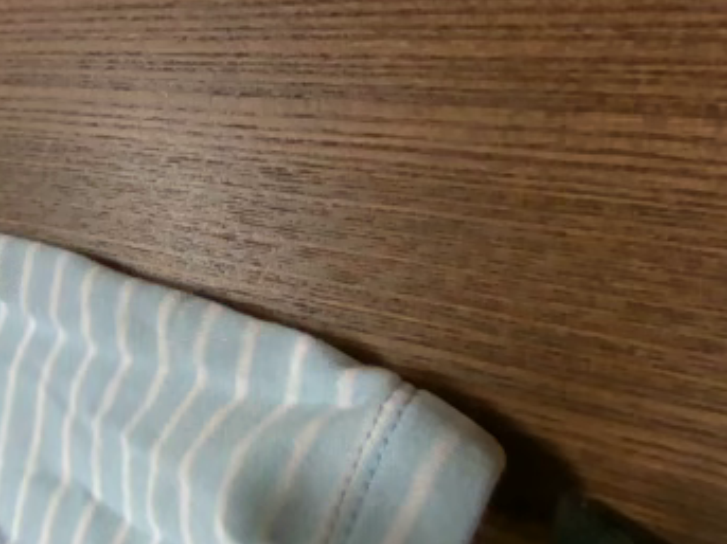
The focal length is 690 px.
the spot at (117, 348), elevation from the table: 0 mm.
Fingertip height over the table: 34 mm.
